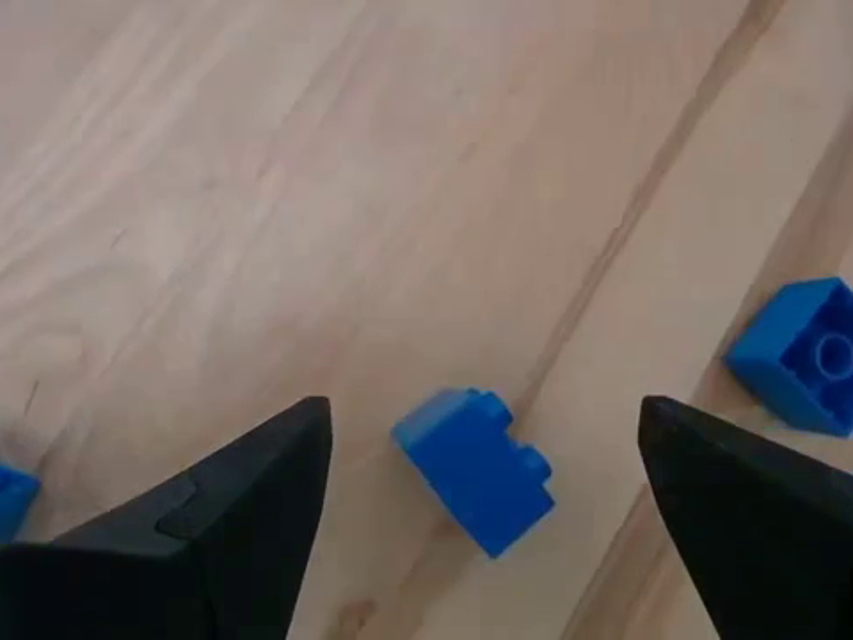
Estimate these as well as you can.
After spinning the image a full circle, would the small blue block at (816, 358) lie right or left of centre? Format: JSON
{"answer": "right"}

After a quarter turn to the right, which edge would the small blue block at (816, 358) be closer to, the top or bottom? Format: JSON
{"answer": "bottom"}

